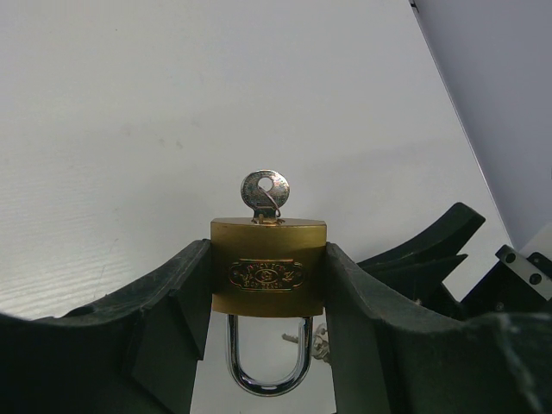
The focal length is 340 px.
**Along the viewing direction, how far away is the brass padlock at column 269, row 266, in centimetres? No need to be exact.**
The depth is 13 centimetres.

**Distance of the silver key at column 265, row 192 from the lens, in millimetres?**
I'd say 138 millimetres.

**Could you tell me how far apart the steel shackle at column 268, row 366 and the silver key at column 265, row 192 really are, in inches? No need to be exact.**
My estimate is 9 inches.

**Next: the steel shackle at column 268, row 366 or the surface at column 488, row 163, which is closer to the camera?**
It looks like the steel shackle at column 268, row 366 is nearer.

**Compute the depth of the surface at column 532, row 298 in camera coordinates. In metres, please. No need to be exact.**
Approximately 0.18 metres.

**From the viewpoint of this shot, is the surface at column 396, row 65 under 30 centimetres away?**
no

